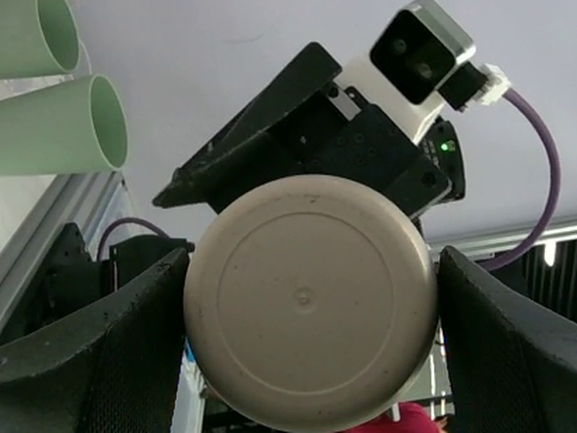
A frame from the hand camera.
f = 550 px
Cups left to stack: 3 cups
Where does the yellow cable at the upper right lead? That cable is purple, not yellow.
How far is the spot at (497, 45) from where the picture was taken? It's about 77.5 cm away.
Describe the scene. A round, pale object is held between two dark gripper fingers in the foreground. Behind it is another robot gripper with a small camera module and a cable attached. Two cups lie on their sides at the left, near a metal rail.
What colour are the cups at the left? They are pale green.
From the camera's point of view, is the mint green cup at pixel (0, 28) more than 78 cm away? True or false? false
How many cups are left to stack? There are 3 cups left to stack.
